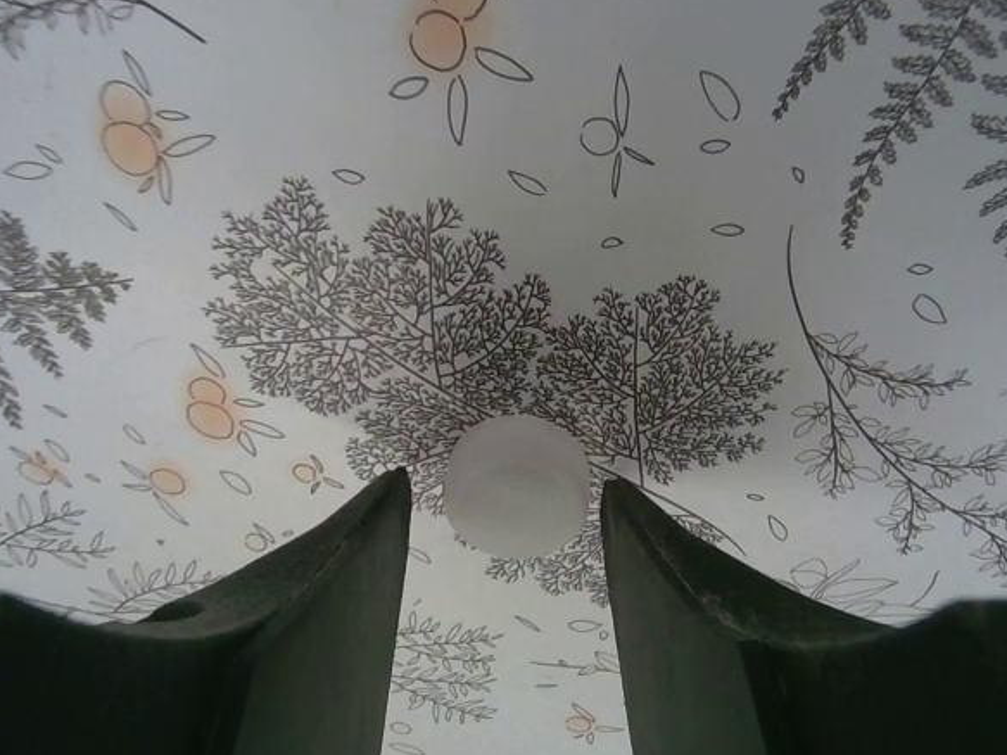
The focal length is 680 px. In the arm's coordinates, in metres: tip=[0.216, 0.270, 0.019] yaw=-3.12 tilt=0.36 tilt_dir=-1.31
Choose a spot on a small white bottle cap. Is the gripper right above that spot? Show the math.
Small white bottle cap: pixel (519, 472)
Going straight down, the gripper lands at: (505, 488)
Offset right in the picture ≈ 0.004 m
Offset up in the picture ≈ 0.007 m
Picture right, in the arm's axes = (cos(yaw), sin(yaw)) = (cos(-3.12), sin(-3.12)) = (-1.000, -0.022)
Picture up, in the arm's axes = (-sin(yaw), cos(yaw)) = (0.022, -1.000)
Move = offset right × picture right + offset up × picture up = 0.004 × (-1.000, -0.022) + 0.007 × (0.022, -1.000) = (-0.004, -0.007) m
Target = tip + move = (0.216, 0.270) + (-0.004, -0.007) = (0.212, 0.263) m
Distance to move = √((-0.004)² + (-0.007)²) = 0.008 m
Lined up (within 0.02 m)? 0.008 < 0.02, so yes
